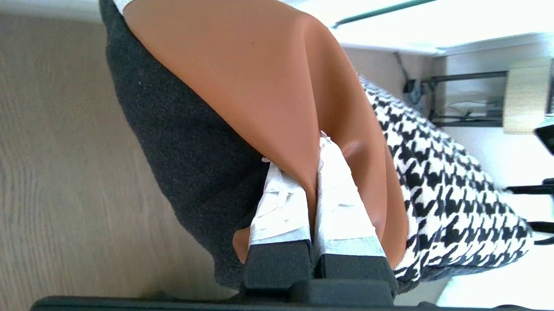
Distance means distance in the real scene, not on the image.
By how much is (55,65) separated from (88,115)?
0.299ft

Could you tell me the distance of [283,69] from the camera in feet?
0.392

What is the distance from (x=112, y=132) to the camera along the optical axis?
21.10 inches

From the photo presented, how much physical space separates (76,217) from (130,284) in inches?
6.72

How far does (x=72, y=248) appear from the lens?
0.492 m

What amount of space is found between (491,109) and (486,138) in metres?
0.181

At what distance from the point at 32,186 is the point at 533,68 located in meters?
1.895

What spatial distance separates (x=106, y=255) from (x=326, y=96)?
564mm

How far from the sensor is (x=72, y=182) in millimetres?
488

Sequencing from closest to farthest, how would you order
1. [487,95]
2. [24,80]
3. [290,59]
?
1. [290,59]
2. [24,80]
3. [487,95]

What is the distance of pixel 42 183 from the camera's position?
45.7 cm

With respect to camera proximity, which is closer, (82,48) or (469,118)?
(82,48)

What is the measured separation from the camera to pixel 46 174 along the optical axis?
0.461 metres

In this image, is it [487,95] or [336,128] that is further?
[487,95]

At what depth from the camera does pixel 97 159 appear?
51.7 cm

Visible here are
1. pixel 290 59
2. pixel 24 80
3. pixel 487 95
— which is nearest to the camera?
pixel 290 59

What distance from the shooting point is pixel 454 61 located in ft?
5.628

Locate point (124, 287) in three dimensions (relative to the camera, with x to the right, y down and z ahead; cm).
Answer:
(-30.2, 24.9, 54.9)

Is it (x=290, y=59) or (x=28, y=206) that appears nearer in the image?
(x=290, y=59)

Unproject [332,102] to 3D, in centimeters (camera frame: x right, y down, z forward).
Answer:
(2.6, -2.8, 13.8)

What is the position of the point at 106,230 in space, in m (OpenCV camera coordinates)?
(-0.325, 0.133, 0.529)

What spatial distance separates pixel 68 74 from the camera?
0.474 metres

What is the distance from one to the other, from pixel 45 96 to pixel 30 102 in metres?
0.022
